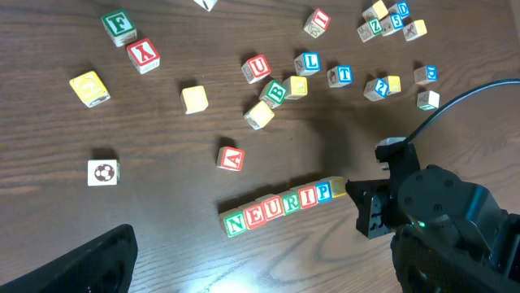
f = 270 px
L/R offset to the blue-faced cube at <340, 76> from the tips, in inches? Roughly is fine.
Right: 5 inches.

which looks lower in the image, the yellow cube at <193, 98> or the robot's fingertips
The robot's fingertips.

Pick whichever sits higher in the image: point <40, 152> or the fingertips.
Point <40, 152>.

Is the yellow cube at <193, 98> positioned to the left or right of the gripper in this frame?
Left.

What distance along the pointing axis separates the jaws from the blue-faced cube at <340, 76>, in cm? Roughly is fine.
Roughly 40 centimetres.

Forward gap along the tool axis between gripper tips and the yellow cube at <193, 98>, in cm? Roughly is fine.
Roughly 28 centimetres.

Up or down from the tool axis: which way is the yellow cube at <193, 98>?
Down.

